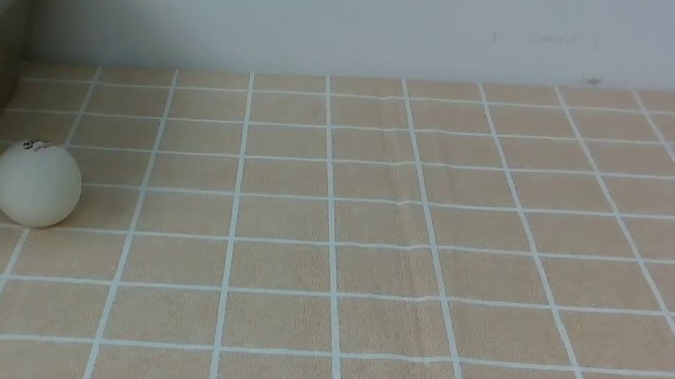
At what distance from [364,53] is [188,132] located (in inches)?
5.37

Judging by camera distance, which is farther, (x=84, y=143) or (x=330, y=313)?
(x=84, y=143)

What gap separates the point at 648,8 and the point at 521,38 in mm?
75

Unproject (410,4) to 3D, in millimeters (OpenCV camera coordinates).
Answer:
(44, -113, 574)

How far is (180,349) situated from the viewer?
35.7 cm

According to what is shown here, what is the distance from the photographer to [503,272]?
423 mm

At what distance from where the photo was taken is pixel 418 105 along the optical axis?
22.29 inches

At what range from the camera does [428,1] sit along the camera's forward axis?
574mm

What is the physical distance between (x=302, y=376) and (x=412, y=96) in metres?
0.268

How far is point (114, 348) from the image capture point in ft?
1.162

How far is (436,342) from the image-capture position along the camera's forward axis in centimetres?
37.6

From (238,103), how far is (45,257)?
0.184m

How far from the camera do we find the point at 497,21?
0.582 meters

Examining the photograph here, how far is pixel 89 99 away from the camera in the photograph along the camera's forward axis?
540 mm

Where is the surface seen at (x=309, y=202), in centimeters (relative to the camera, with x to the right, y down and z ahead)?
(-1.4, 0.6, 46.1)

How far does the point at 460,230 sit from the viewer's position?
0.450 metres

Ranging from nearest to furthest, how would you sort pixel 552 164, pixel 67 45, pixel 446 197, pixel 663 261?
pixel 663 261 < pixel 446 197 < pixel 552 164 < pixel 67 45

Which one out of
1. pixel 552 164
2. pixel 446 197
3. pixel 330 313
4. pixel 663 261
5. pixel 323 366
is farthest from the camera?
pixel 552 164

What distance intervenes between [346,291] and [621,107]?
0.268 m

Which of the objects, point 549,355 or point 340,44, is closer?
point 549,355

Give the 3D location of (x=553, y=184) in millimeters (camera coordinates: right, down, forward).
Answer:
(114, -2, 496)

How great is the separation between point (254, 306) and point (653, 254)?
0.196m

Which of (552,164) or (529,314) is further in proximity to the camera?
(552,164)
